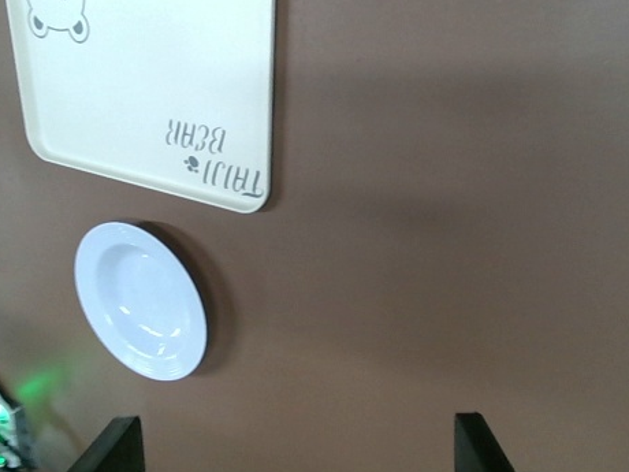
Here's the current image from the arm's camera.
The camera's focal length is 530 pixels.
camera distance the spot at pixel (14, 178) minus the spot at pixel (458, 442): 63.6 cm.
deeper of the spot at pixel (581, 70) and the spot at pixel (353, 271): The spot at pixel (353, 271).
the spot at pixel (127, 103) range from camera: 61.9 cm.
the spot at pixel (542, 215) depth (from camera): 43.5 cm.
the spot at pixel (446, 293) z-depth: 50.2 cm.
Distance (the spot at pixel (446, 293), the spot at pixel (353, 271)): 9.8 cm.
